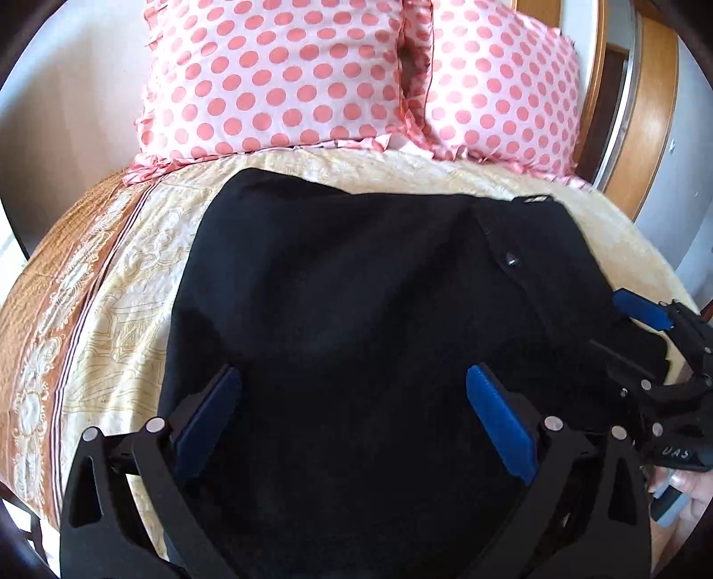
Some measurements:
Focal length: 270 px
measured depth of the surface at (x=348, y=217) (m) = 0.167
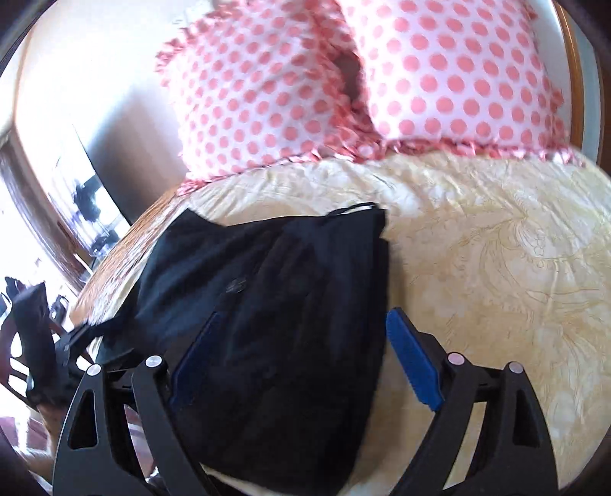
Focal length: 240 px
measured depth of the surface at (x=252, y=93) (m) = 0.377
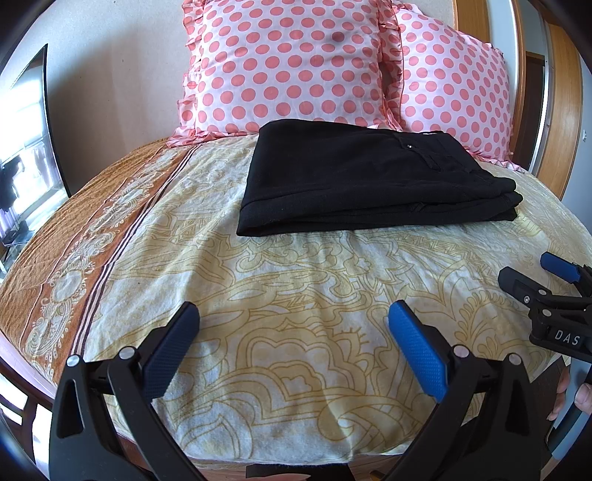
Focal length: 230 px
measured depth of the surface at (x=324, y=75) (m) = 0.359
